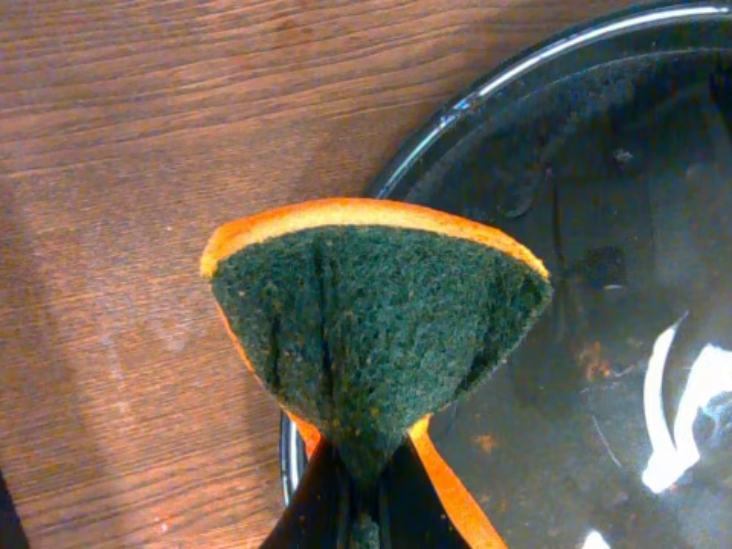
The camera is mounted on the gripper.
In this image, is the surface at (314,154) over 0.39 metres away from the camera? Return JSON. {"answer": false}
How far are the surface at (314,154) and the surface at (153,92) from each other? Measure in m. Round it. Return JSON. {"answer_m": 0.07}
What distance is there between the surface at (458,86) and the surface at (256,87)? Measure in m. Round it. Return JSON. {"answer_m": 0.08}
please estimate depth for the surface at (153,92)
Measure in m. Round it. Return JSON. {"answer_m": 0.20}
